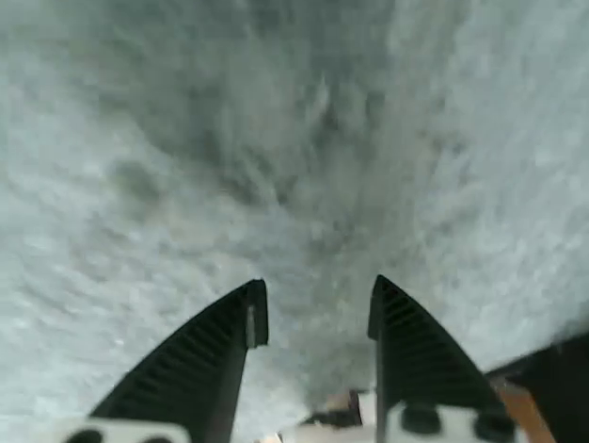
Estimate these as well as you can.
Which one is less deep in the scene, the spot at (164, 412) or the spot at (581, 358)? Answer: The spot at (164, 412).
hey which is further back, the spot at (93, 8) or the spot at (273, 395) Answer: The spot at (273, 395).
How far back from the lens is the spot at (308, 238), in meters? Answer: 0.145 metres.
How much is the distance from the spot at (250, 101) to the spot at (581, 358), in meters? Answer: 0.224 metres.
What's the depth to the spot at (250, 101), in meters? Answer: 0.109 metres.
